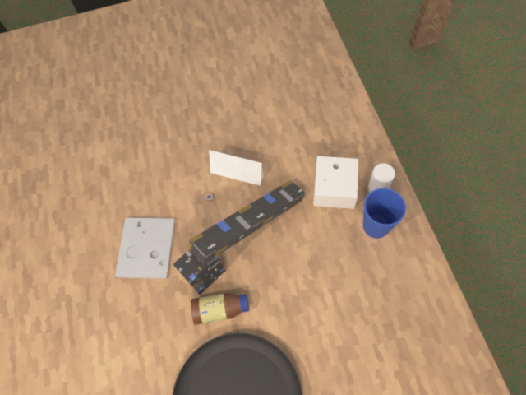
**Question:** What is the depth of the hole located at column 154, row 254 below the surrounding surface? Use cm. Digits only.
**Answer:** 0.7

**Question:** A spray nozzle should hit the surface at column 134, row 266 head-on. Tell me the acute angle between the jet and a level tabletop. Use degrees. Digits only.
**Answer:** 90

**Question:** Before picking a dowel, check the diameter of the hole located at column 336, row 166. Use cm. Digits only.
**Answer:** 1.3

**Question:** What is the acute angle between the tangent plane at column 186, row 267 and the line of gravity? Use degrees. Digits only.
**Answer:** 90

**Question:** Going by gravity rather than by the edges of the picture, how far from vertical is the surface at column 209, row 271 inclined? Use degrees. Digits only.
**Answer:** 0

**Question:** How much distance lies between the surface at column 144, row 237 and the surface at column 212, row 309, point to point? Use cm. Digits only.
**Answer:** 20.6

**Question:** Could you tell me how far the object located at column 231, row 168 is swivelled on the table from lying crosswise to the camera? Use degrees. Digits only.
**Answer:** 18

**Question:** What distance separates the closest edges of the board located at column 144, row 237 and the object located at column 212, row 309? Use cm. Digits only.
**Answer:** 6.9

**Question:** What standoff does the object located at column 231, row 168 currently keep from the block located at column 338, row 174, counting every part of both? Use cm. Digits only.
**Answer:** 10.4

